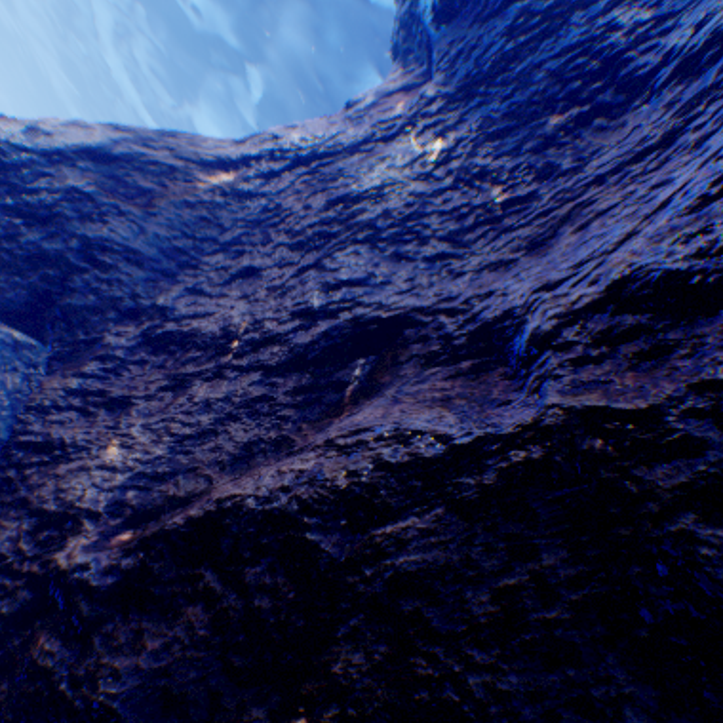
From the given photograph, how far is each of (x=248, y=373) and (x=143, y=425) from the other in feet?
1.93

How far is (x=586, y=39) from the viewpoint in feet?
11.0

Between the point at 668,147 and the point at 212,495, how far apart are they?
84.5 inches

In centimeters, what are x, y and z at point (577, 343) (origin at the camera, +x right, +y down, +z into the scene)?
(61, -4, 191)

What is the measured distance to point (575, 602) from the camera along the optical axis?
1.57m

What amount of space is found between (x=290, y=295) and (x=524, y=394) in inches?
63.5

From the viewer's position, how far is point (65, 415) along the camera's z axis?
117 inches

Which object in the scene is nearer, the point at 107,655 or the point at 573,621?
the point at 573,621

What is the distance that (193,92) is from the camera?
68.3ft

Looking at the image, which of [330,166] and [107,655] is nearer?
[107,655]

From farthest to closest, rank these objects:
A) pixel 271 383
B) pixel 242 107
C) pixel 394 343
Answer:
1. pixel 242 107
2. pixel 271 383
3. pixel 394 343

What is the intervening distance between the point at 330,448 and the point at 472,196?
176cm

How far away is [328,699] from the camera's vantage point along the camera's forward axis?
1.68 metres

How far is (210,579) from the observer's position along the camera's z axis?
6.47 feet

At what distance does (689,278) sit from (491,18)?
2.74m

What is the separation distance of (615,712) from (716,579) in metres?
0.40

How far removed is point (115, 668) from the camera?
73.9 inches

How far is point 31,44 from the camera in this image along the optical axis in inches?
1327

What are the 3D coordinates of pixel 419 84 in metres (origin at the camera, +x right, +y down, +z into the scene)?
(0.36, -1.93, 4.67)

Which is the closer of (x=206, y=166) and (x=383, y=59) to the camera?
(x=206, y=166)

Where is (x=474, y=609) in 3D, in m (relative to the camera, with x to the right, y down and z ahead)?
(0.30, 0.68, 1.65)

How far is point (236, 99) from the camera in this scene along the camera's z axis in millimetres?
18754

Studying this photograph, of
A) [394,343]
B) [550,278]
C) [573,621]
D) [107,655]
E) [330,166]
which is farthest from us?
[330,166]
